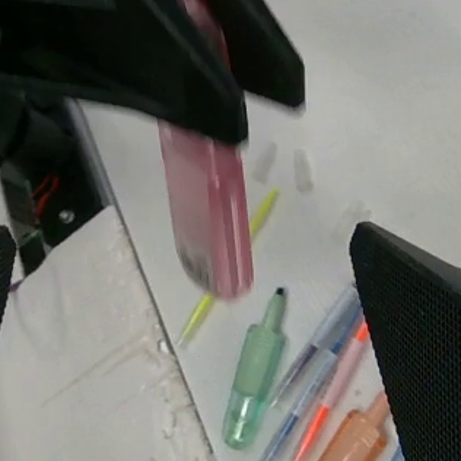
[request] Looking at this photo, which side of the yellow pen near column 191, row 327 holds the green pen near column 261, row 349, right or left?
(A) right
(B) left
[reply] (A) right
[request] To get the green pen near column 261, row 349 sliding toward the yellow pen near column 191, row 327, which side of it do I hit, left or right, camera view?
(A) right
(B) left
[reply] (A) right
